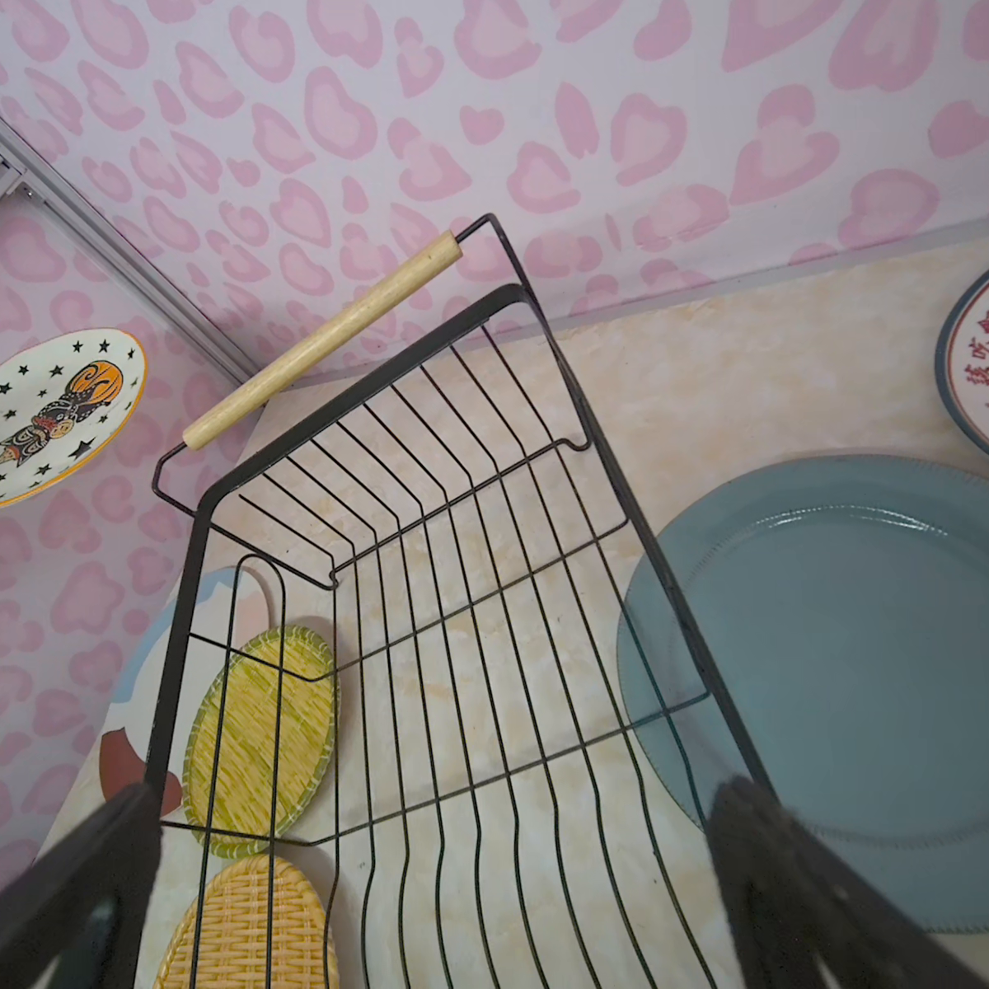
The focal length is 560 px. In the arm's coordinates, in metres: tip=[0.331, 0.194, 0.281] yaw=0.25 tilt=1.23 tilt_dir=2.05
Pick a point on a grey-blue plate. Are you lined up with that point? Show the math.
Grey-blue plate: at (911, 685)
Where the gripper would land if lowered vertically: (729, 921)
Error right in the image ≈ 0.114 m
Error up in the image ≈ 0.084 m
Image right, in the arm's axes = (cos(yaw), sin(yaw)) = (cos(0.25), sin(0.25)) = (0.969, 0.247)
Image up, in the arm's axes = (-sin(yaw), cos(yaw)) = (-0.247, 0.969)
Move = error right · image right + error up · image up = 0.114 · (0.969, 0.247) + 0.084 · (-0.247, 0.969) = (0.090, 0.110) m
Target = tip + move = (0.331, 0.194) + (0.090, 0.110) = (0.421, 0.304) m
Distance to move = √(0.090² + 0.110²) = 0.142 m
Lined up (within 0.02 m)? 0.142 ≥ 0.02, so no
